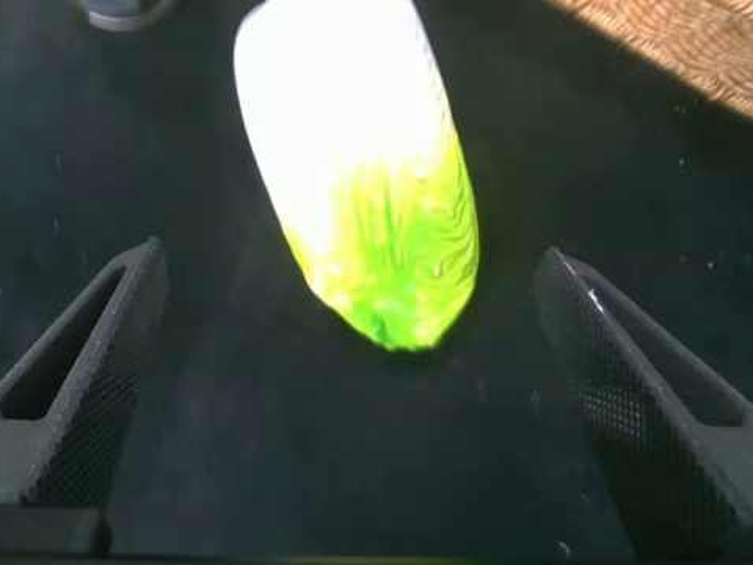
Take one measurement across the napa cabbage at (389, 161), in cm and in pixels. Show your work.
True span ≈ 8.0 cm
Edges: (270, 196), (459, 142)
Span in the image = √((459 − 270)² + (196 − 142)²) = 197 px
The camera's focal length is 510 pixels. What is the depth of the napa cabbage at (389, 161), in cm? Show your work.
Distance = focal length × true span ÷ span in the image = 510 × 8.0 ÷ 197 = 20.7 cm
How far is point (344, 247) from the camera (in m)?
0.21
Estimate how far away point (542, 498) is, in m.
0.29
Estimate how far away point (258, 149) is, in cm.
21.5
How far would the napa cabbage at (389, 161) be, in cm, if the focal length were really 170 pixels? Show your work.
Distance = focal length × true span ÷ span in the image = 170 × 8.0 ÷ 197 = 6.9 cm
